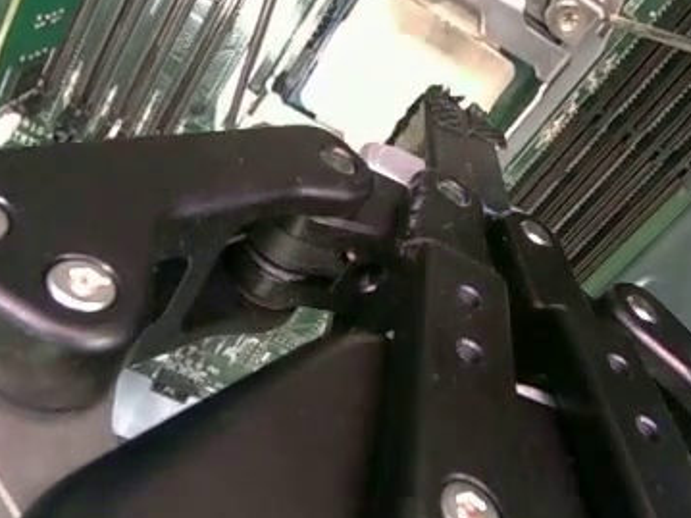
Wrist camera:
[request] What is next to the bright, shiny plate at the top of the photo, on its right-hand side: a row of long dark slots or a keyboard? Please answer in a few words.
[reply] A row of long dark slots
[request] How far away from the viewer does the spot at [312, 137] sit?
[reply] 11.7 cm
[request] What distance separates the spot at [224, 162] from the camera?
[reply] 9.9 cm
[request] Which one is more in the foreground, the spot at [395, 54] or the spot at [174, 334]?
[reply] the spot at [174, 334]
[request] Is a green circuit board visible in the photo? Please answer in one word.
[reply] Yes
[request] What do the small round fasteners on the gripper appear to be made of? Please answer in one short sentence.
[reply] The fasteners appear to be made of metal.
